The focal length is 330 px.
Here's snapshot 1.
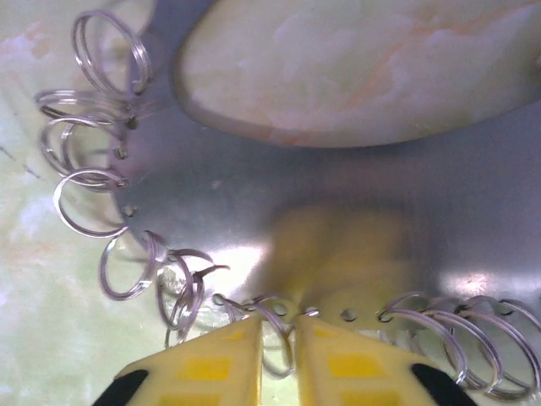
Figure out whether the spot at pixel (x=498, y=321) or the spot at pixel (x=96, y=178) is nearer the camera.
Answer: The spot at pixel (x=498, y=321)
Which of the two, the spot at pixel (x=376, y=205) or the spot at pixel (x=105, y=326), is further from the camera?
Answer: The spot at pixel (x=105, y=326)
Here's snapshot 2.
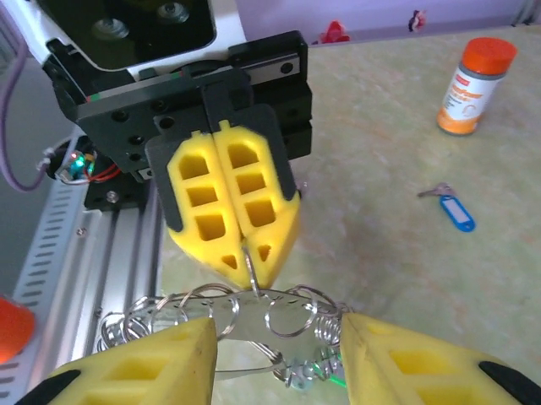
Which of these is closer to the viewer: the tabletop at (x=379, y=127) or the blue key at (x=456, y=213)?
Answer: The blue key
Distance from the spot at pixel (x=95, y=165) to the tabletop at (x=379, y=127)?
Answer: ~0.377 meters
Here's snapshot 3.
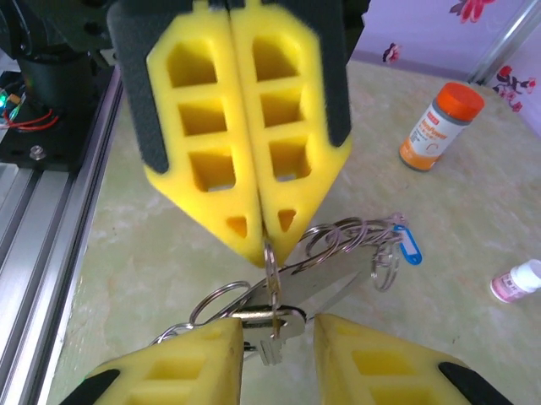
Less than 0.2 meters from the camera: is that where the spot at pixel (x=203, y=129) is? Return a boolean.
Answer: True
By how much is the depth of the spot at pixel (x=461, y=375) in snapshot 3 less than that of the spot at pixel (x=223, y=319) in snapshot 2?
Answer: 0.058 meters
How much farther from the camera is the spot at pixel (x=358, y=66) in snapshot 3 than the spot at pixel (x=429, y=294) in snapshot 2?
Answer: 0.301 meters
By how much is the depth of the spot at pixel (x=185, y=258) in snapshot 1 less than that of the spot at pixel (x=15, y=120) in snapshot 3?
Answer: 0.224 meters
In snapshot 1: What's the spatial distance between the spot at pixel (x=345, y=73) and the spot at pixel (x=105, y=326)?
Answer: ~0.117 meters
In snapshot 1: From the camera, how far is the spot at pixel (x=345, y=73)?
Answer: ~0.082 meters
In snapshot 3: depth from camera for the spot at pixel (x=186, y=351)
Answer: ~0.072 meters
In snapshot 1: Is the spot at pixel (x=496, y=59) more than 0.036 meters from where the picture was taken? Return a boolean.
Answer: True
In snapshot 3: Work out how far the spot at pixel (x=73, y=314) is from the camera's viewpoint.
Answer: ~0.242 meters
